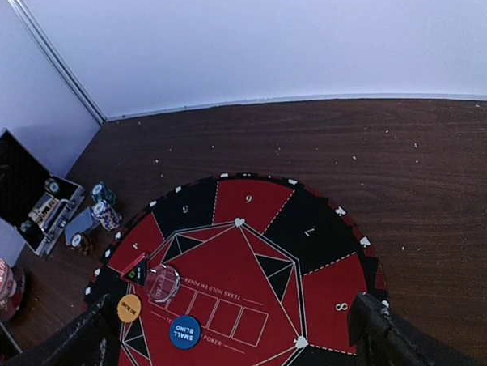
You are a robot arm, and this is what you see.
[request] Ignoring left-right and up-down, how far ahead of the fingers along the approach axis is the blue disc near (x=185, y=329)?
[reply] roughly 6 in
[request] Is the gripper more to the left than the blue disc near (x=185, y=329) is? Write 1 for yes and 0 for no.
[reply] 0
